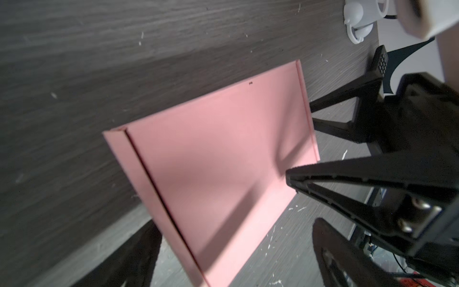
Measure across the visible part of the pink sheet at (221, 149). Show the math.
Physical size ≈ 10.1 cm
Opposite edges: (201, 96), (257, 246)
Size in the image = √((257 − 201)² + (246 − 96)²) = 160 px
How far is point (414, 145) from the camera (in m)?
0.103
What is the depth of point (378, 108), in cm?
14.8
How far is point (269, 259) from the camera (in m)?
0.193
